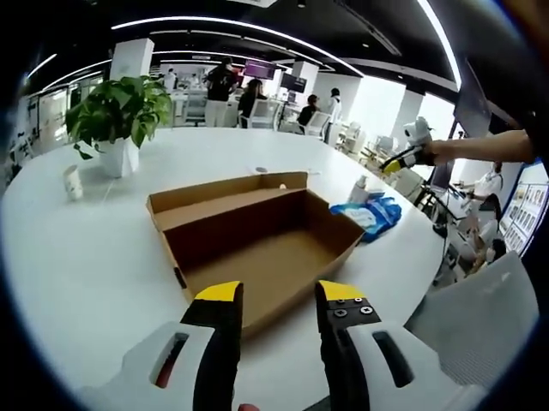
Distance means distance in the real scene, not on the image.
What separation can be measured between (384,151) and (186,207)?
14.667 feet

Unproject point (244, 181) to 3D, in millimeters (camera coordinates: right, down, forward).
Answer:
(-91, -56, 446)

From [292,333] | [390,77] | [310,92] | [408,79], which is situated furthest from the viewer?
[310,92]

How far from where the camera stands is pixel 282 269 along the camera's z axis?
30.2cm

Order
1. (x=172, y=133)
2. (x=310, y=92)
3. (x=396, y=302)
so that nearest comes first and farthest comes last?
(x=396, y=302) → (x=172, y=133) → (x=310, y=92)

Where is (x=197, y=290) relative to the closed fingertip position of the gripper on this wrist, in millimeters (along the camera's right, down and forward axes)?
(-121, 78, 103)

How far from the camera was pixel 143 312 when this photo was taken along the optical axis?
6.55 inches

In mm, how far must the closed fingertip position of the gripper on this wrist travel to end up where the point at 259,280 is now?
169

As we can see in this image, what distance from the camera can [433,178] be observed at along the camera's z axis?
0.721 m

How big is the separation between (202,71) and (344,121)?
508.7 centimetres

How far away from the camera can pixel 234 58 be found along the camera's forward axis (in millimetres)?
4749

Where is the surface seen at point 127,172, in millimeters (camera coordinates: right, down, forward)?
(-465, -96, 396)

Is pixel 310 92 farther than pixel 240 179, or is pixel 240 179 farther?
pixel 310 92

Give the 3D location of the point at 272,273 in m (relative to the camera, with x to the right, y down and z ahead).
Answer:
(-0.015, 0.117, 0.291)

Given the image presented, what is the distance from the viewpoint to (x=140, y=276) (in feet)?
0.680

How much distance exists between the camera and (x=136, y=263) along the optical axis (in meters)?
0.223

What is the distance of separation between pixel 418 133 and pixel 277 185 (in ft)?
1.361

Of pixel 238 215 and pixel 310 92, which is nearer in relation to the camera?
pixel 238 215

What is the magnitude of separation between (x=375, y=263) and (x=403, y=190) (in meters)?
2.393

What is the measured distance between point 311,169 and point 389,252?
17.59 inches

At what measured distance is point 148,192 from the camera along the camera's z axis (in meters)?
0.373

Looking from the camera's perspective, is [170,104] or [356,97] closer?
[170,104]

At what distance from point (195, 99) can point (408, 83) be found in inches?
212.90

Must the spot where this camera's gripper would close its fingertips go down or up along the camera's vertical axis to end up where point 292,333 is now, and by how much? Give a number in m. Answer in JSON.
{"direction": "down", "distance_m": 0.134}

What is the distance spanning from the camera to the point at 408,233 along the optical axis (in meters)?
0.510

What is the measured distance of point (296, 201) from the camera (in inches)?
14.71

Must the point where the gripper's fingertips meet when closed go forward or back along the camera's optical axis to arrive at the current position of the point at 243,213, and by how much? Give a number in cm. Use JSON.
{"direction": "forward", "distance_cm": 17.1}
